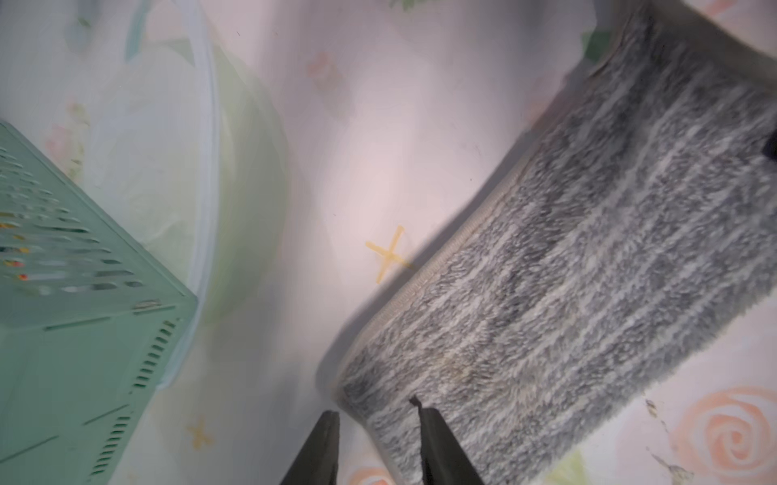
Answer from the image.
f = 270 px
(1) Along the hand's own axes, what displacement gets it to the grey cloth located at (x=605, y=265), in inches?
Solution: 4.0 in to the right, 1.1 in up, 1.8 in forward
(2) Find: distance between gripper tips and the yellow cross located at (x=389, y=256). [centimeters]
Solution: 7.7 cm
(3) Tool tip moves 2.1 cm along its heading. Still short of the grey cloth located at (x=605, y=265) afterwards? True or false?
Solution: true
